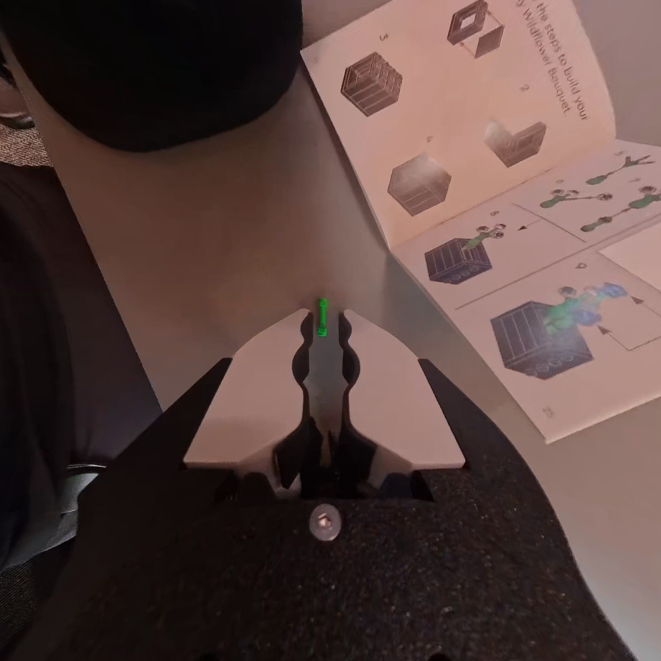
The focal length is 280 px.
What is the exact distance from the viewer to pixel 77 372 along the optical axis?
152 millimetres

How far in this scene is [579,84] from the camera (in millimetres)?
131

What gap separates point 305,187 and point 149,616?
15.1cm

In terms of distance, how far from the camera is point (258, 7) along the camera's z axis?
116 millimetres

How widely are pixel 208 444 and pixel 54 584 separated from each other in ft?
1.287

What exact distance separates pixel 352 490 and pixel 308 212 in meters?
0.147

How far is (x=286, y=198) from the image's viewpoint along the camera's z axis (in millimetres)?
140

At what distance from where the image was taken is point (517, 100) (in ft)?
0.431

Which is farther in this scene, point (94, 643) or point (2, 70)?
point (2, 70)

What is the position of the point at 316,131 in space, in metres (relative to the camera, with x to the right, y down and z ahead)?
(-0.007, -0.098, 0.136)

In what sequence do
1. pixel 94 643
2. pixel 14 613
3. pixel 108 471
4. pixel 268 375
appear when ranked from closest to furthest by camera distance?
pixel 94 643, pixel 268 375, pixel 108 471, pixel 14 613

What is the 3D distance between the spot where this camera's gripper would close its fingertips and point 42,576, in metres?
0.402

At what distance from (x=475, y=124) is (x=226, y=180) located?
0.407 ft

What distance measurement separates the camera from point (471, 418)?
2.95 inches

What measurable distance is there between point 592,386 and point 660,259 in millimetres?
55

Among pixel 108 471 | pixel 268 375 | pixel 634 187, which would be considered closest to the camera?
pixel 268 375

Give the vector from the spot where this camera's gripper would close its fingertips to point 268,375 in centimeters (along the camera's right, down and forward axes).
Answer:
(-1.8, 2.2, -5.7)

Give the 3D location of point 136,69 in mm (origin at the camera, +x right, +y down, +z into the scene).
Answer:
(-82, -110, 117)

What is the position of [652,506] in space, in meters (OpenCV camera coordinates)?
(0.189, 0.103, 0.163)

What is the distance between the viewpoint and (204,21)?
115mm

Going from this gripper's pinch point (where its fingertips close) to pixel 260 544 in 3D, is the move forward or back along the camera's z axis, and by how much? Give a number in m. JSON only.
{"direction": "back", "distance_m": 0.098}

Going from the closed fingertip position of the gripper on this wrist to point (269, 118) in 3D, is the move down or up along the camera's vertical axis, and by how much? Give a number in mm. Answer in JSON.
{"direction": "up", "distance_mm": 95}

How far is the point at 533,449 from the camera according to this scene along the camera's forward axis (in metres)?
0.158

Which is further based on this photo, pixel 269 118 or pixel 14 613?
pixel 14 613

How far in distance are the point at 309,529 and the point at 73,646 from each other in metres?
0.034

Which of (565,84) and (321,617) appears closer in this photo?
(321,617)

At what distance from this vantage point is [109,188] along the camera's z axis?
13.9cm
